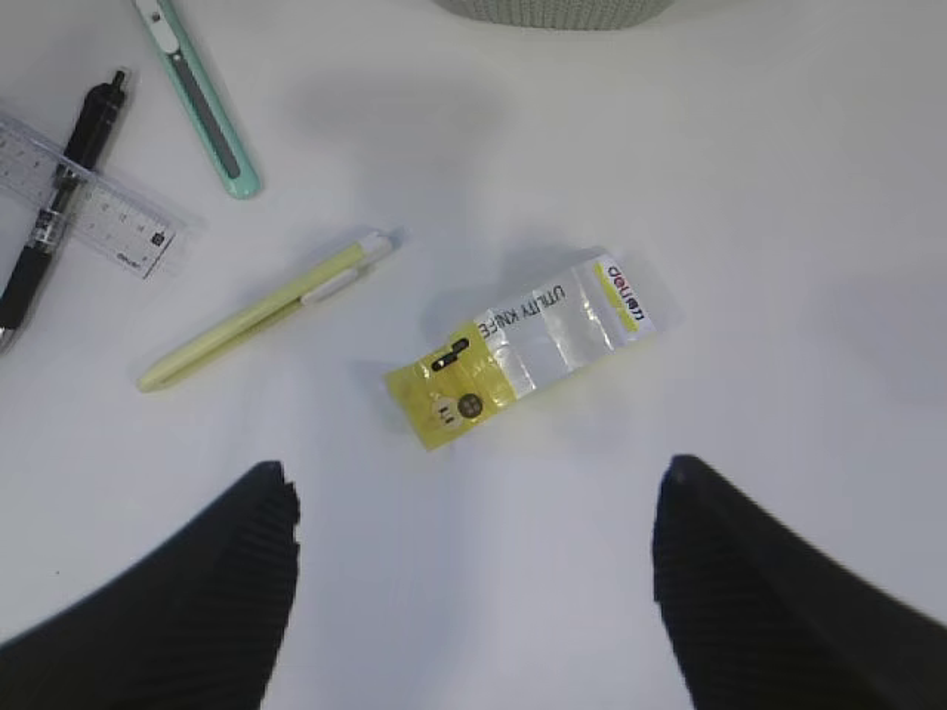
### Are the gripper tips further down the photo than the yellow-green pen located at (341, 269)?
Yes.

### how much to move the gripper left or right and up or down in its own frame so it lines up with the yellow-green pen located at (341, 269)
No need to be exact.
Left by 54 mm, down by 37 mm.

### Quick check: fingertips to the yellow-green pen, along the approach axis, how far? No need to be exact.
Approx. 208 mm.

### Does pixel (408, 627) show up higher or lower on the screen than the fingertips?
Lower.

